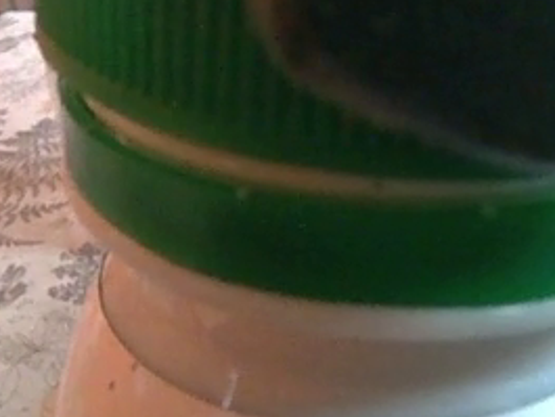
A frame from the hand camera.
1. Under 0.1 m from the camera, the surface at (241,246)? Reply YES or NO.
YES
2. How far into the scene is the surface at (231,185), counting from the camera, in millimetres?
around 49 mm
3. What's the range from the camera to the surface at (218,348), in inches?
around 2.2 in
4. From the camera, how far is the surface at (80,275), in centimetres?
around 36.5 cm
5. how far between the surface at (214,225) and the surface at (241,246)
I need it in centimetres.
around 0.2 cm
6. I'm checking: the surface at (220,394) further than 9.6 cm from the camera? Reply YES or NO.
NO
